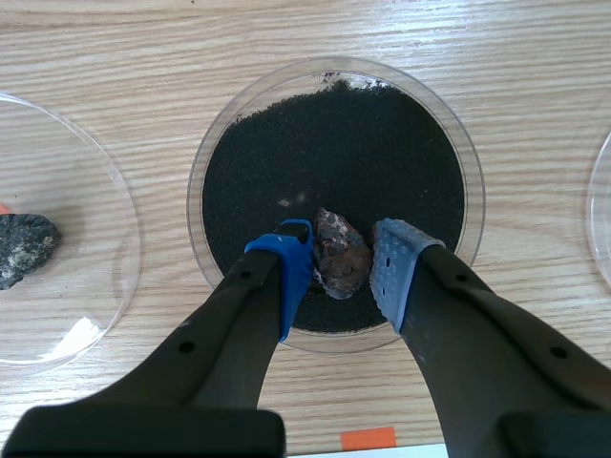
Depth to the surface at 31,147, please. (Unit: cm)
12.5 cm
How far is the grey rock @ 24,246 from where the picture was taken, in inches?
4.5 in
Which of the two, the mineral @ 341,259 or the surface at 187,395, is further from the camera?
the mineral @ 341,259
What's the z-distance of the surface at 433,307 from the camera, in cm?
11.1 cm
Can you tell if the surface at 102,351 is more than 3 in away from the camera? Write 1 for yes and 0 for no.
1
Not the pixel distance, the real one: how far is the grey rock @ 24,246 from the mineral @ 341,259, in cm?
10.6 cm
